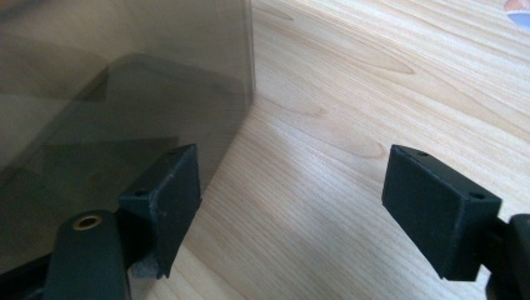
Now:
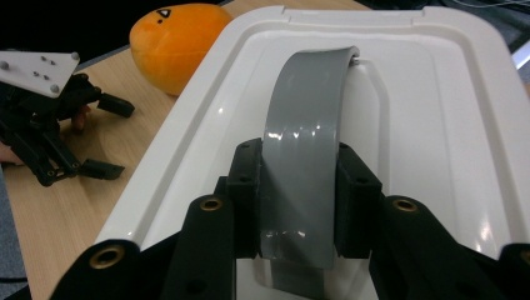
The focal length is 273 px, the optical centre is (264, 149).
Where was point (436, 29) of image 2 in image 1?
out of view
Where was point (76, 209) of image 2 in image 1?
out of view
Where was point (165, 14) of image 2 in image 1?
out of view
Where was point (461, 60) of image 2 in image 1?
out of view
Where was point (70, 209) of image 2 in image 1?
out of view
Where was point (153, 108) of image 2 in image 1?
out of view
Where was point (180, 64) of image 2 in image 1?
out of view
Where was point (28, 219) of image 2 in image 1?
out of view
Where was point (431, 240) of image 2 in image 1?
on the gripper
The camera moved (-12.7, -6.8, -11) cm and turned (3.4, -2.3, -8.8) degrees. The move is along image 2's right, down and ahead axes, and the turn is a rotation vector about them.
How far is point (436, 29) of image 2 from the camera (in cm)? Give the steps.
Match in image 1: out of view, so can't triangulate
Estimated depth ≈ 16.2 cm
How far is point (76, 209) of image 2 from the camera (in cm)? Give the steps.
Match in image 1: out of view, so can't triangulate
Estimated depth ≈ 29.4 cm
